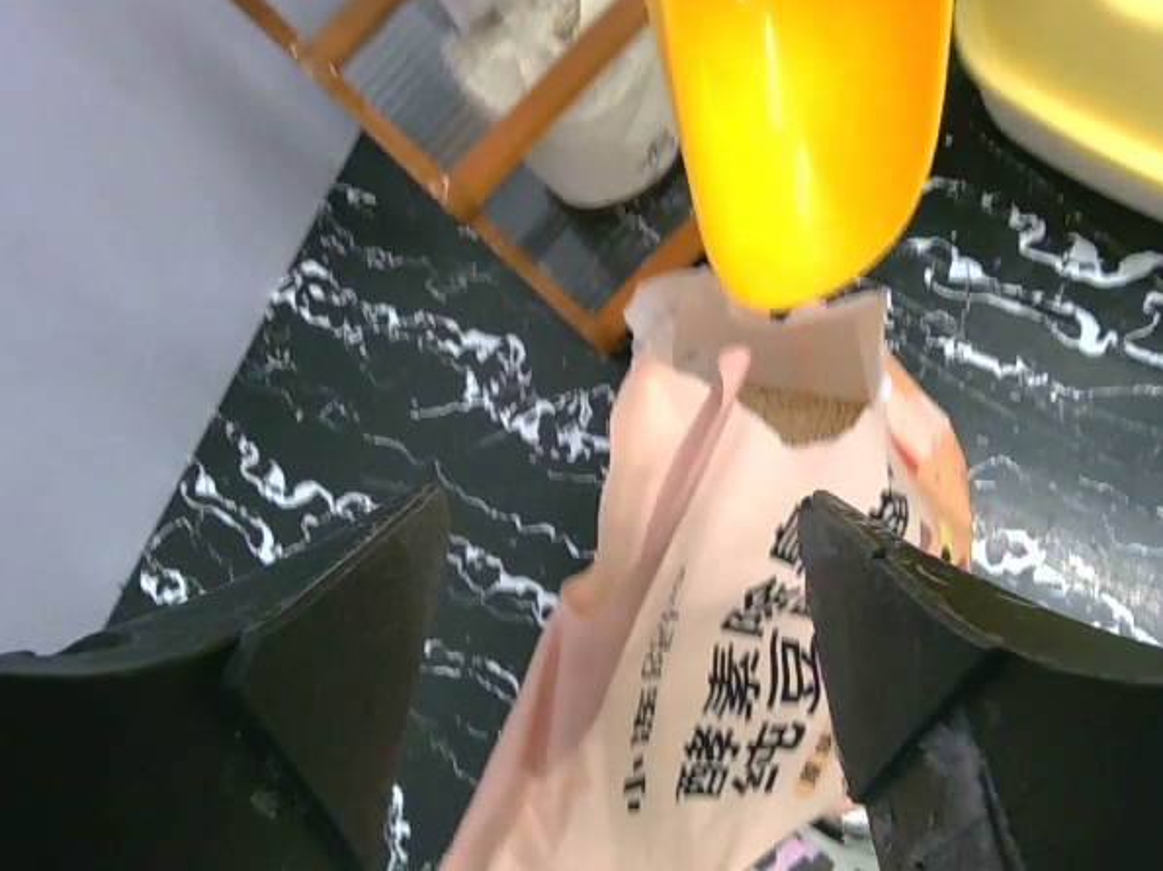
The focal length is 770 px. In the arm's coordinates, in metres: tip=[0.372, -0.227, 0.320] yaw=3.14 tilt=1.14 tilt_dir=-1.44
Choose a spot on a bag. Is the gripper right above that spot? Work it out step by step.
Bag: at (667, 739)
Spot straight below the gripper: (676, 533)
Error right in the picture ≈ -0.013 m
Error up in the picture ≈ -0.056 m
Picture right, in the arm's axes = (cos(yaw), sin(yaw)) = (cos(3.14), sin(3.14)) = (-1.000, 0.002)
Picture up, in the arm's axes = (-sin(yaw), cos(yaw)) = (-0.002, -1.000)
Move = error right × picture right + error up × picture up = -0.013 × (-1.000, 0.002) + (-0.056) × (-0.002, -1.000) = (0.013, 0.056) m
New position = tip + move = (0.372, -0.227) + (0.013, 0.056) = (0.385, -0.171) m
Distance to move = √(0.013² + 0.056²) = 0.057 m
Lined up (within 0.02 m)? 0.057 ≥ 0.02, so no
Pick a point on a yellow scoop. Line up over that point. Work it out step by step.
Yellow scoop: at (802, 40)
Spot straight below the gripper: (676, 533)
Error right in the picture ≈ 0.040 m
Error up in the picture ≈ 0.096 m
Picture right, in the arm's axes = (cos(yaw), sin(yaw)) = (cos(3.14), sin(3.14)) = (-1.000, 0.002)
Picture up, in the arm's axes = (-sin(yaw), cos(yaw)) = (-0.002, -1.000)
Move = error right × picture right + error up × picture up = 0.040 × (-1.000, 0.002) + 0.096 × (-0.002, -1.000) = (-0.040, -0.096) m
New position = tip + move = (0.372, -0.227) + (-0.040, -0.096) = (0.332, -0.323) m
Distance to move = √((-0.040)² + (-0.096)²) = 0.104 m
Already lined up (within 0.02 m)? 0.104 ≥ 0.02, so no
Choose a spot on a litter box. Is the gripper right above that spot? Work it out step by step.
Litter box: at (1101, 41)
Spot straight below the gripper: (676, 533)
Error right in the picture ≈ 0.161 m
Error up in the picture ≈ 0.217 m
Picture right, in the arm's axes = (cos(yaw), sin(yaw)) = (cos(3.14), sin(3.14)) = (-1.000, 0.002)
Picture up, in the arm's axes = (-sin(yaw), cos(yaw)) = (-0.002, -1.000)
Move = error right × picture right + error up × picture up = 0.161 × (-1.000, 0.002) + 0.217 × (-0.002, -1.000) = (-0.161, -0.217) m
New position = tip + move = (0.372, -0.227) + (-0.161, -0.217) = (0.211, -0.444) m
Distance to move = √((-0.161)² + (-0.217)²) = 0.270 m
Lined up (within 0.02 m)? 0.270 ≥ 0.02, so no
